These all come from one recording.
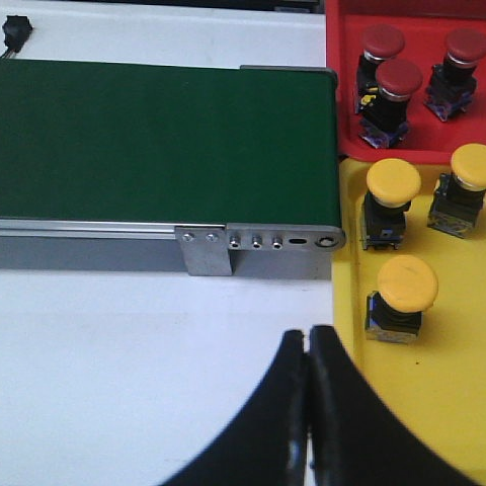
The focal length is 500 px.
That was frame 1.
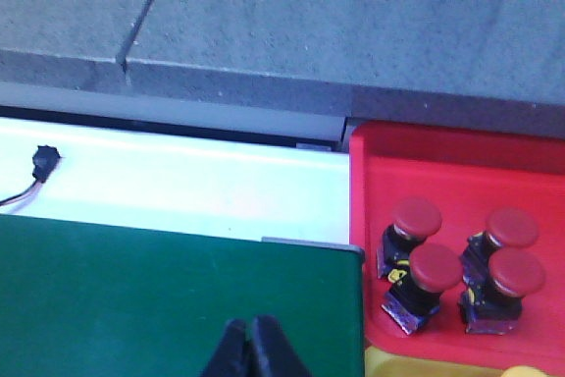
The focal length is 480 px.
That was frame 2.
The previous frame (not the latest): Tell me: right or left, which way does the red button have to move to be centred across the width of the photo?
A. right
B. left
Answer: B
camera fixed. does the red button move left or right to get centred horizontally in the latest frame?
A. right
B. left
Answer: B
